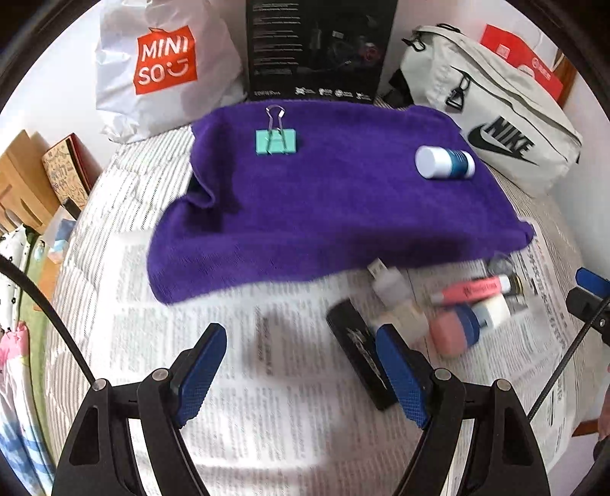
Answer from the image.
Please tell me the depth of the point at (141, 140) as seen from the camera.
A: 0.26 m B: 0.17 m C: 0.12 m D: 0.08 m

A

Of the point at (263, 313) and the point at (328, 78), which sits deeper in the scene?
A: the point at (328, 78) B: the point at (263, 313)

A

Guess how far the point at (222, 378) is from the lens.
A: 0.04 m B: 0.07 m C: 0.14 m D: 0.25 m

C

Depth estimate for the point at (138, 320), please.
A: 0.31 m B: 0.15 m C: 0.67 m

B

